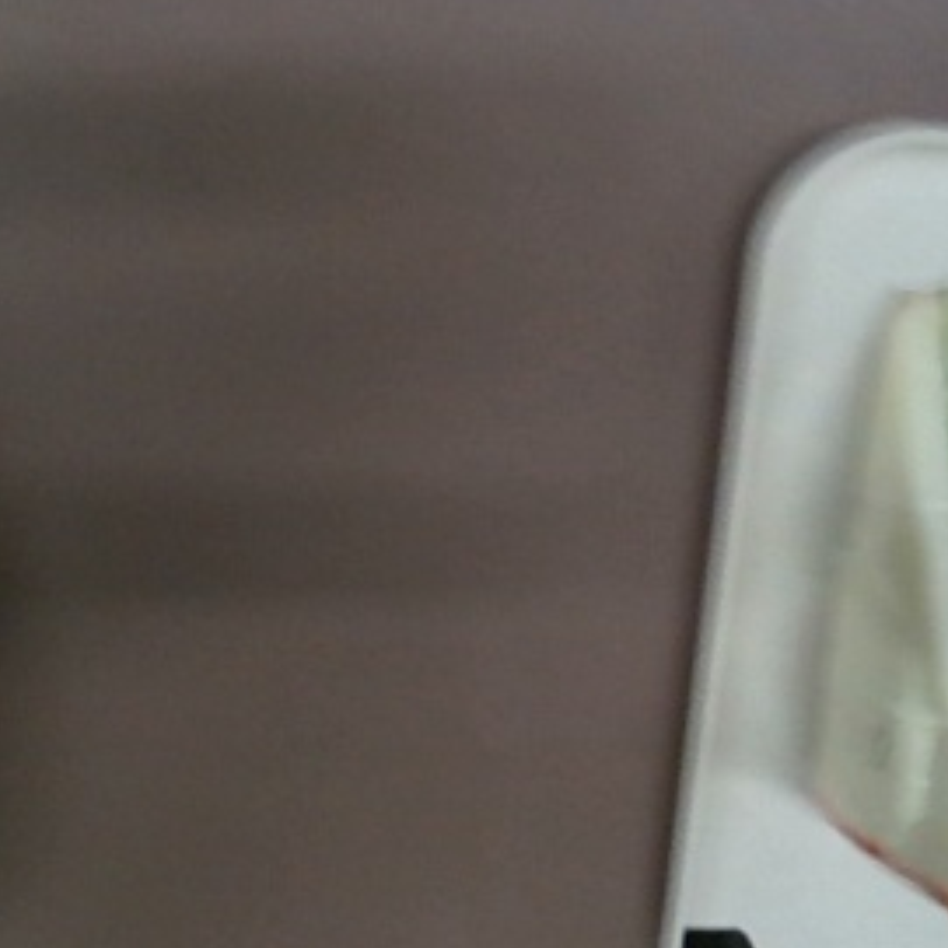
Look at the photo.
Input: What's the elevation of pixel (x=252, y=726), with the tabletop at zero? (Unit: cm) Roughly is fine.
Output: 0
